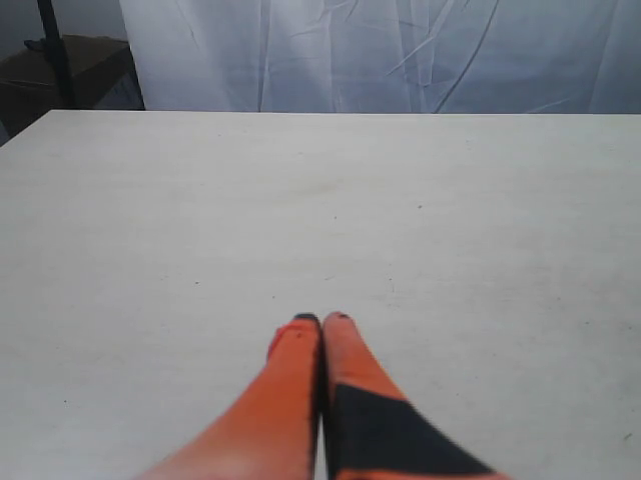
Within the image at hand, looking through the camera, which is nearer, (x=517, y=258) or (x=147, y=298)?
(x=147, y=298)

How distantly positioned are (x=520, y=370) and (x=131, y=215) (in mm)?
361

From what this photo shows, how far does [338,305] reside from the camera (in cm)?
37.2

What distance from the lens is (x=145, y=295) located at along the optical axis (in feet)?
1.26

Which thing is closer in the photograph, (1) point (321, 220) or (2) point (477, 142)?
(1) point (321, 220)

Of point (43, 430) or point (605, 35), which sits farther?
point (605, 35)

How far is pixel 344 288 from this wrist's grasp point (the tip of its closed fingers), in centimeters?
27.0

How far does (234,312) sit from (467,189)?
0.28 meters

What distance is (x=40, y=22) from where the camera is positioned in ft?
2.84

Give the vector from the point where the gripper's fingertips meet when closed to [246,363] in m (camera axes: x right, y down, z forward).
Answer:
(-0.050, 0.065, 0.210)

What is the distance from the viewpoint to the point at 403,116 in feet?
2.19

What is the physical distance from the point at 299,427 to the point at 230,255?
359 mm

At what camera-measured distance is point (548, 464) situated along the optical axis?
27.1 centimetres

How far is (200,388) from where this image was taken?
0.31m

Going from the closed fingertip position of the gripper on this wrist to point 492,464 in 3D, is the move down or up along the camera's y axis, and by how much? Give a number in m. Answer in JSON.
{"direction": "down", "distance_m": 0.103}

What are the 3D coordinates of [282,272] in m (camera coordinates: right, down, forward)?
(-0.030, 0.045, 0.404)

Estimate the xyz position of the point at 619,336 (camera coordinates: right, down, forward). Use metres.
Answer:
(0.208, 0.082, 0.345)

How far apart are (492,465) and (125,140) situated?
52.9cm

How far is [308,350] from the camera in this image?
0.10m

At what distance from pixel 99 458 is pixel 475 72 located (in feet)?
2.35

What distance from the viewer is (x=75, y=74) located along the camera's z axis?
80.4 centimetres

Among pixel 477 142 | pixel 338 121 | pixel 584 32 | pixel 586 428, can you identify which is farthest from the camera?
pixel 584 32

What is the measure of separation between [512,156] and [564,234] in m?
0.15

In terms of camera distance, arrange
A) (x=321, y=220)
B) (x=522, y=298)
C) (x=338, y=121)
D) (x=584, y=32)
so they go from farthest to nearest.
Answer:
(x=584, y=32) → (x=338, y=121) → (x=321, y=220) → (x=522, y=298)

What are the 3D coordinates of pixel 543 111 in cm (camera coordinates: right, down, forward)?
(36.1, -17.1, 80.0)

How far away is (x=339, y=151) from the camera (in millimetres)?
584

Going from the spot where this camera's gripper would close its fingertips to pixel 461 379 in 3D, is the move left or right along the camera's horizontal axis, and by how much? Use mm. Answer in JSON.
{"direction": "right", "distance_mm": 89}
